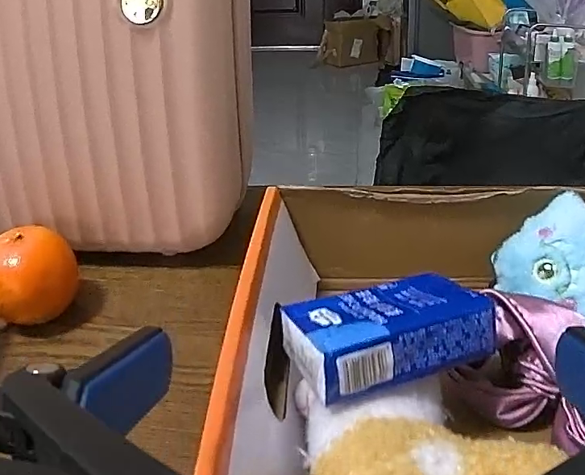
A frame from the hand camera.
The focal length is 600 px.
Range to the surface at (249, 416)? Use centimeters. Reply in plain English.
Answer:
Measured from the camera, the surface at (249, 416) is 20.6 cm away.
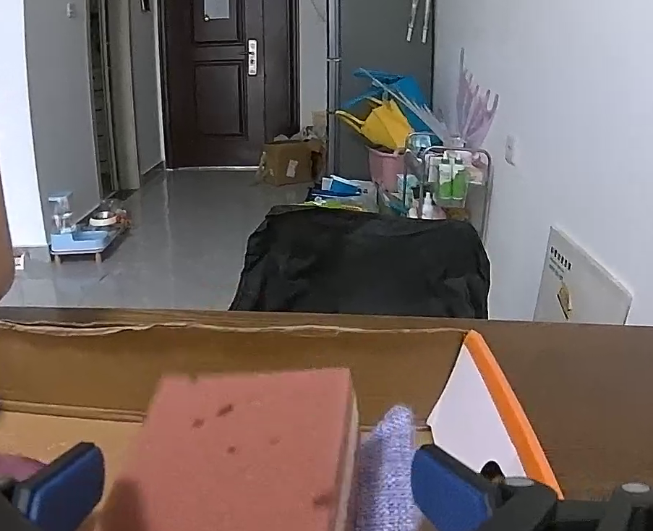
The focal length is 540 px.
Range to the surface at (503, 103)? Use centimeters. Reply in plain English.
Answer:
Measured from the camera, the surface at (503, 103) is 167.4 cm away.
